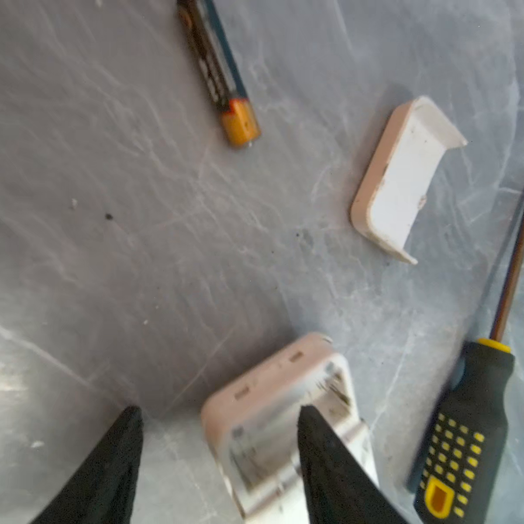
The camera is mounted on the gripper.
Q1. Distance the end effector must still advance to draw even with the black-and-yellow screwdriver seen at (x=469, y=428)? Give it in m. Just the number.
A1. 0.03

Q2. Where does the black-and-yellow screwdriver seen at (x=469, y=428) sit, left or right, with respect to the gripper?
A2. right

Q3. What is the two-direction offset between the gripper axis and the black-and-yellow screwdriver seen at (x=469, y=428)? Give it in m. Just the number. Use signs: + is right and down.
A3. 0.13, 0.05

